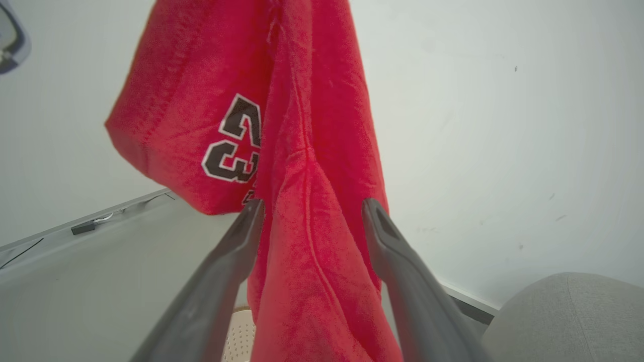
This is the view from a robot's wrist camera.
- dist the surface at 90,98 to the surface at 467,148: 84.1 centimeters
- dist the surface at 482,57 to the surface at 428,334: 56.1 centimeters
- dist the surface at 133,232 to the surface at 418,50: 101.8 centimeters
